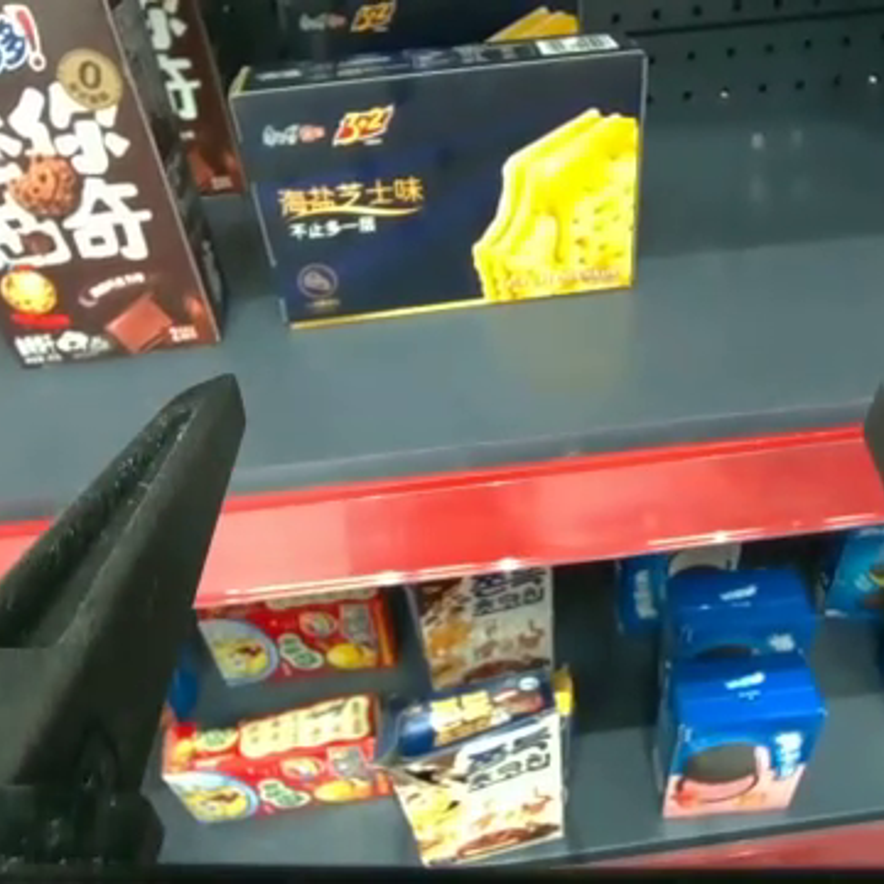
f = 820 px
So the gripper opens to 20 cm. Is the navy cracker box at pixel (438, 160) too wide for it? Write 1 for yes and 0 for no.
0
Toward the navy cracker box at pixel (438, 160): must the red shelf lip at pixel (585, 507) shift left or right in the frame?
Left
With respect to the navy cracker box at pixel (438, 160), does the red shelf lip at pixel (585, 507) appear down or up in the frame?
Down
